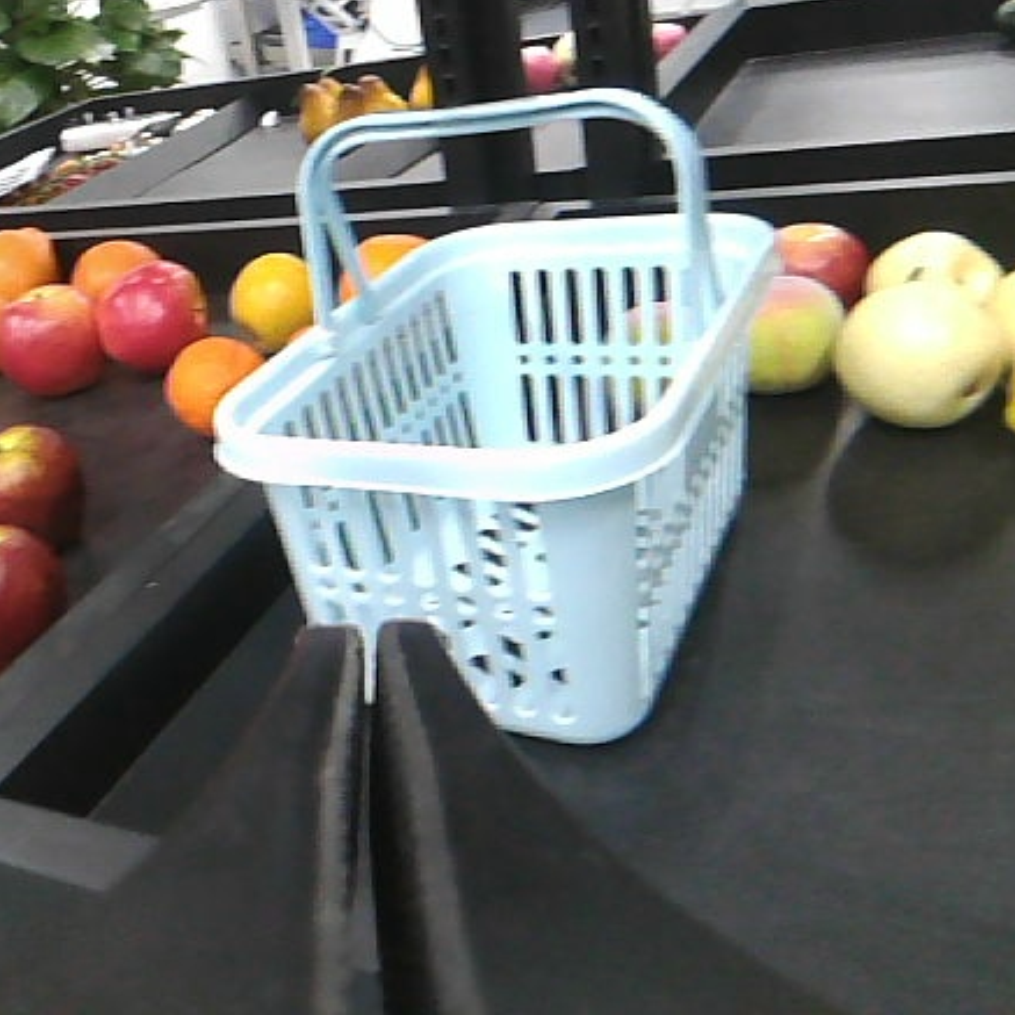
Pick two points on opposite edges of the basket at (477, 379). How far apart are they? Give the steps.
Physical span: about 23.6 cm
Endpoints: (318, 325), (745, 471)
Span in pixels = sqrt((745 - 318)^2 + (471 - 325)^2) = 451 px
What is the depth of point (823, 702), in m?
0.483
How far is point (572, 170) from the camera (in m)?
1.058
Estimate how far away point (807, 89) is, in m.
1.400
